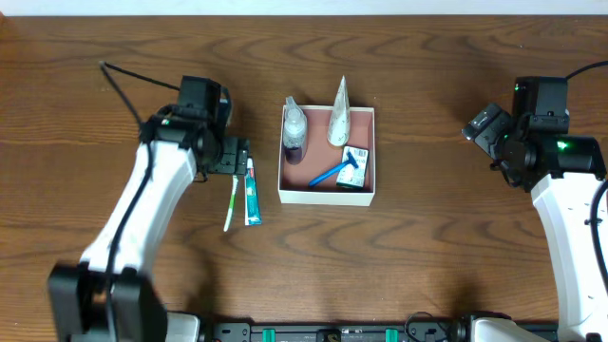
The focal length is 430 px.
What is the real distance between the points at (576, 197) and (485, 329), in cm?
27.3
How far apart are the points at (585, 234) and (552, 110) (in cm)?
17.2
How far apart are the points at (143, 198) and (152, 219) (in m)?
0.029
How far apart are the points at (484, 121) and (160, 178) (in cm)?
49.9
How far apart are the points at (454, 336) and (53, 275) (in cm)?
60.1
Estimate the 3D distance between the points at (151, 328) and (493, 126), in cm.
55.3
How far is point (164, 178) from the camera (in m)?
0.505
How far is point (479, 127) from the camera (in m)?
0.694
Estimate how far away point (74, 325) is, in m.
0.424
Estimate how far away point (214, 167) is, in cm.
73.4
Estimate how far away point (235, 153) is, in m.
0.734
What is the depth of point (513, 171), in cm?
67.3
